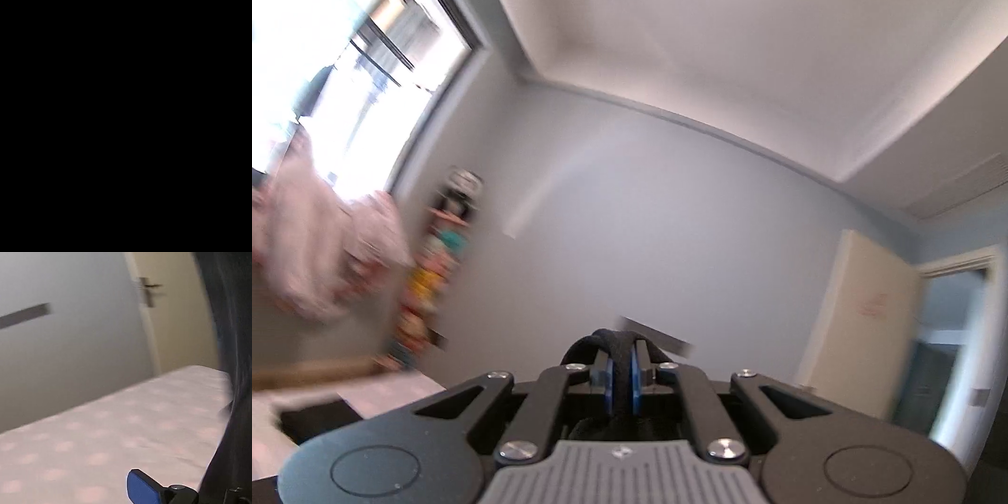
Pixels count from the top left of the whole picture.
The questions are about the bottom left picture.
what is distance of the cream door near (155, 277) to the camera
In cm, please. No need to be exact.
Roughly 210 centimeters from the viewpoint.

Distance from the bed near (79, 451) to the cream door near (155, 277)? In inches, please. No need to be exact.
Roughly 66 inches in a straight line.

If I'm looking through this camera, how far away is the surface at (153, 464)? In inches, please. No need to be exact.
It's about 29 inches away.

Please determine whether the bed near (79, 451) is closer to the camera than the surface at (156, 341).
yes

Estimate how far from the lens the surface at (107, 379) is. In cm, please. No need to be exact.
It's 209 centimeters away.

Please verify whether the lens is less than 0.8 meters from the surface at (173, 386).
no

